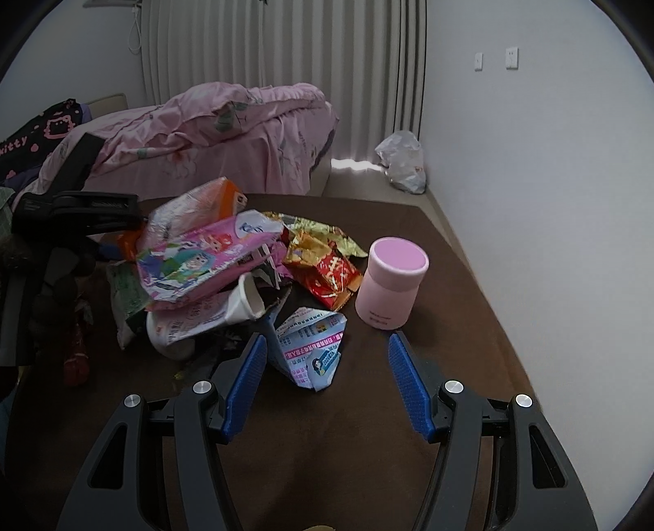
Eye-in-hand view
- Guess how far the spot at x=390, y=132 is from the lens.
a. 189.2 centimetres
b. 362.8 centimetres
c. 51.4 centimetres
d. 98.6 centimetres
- a
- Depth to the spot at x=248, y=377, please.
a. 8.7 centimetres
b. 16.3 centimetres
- a
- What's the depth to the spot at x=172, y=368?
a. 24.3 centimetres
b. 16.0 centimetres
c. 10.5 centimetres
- b
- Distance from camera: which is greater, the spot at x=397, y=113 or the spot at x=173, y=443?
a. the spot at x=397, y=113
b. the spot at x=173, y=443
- a
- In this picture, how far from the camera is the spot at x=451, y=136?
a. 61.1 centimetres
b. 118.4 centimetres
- b
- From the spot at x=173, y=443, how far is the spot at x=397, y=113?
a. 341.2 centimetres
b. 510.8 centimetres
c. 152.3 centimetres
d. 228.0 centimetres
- d
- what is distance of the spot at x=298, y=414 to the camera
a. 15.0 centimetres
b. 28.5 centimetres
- a
